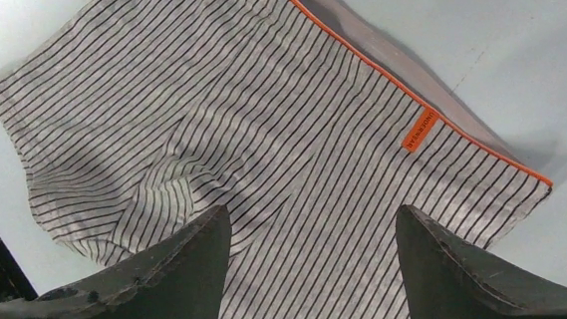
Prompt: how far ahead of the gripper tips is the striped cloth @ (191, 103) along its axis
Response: 14.6 centimeters.

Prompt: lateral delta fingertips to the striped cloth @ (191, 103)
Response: 8.7 centimeters left.

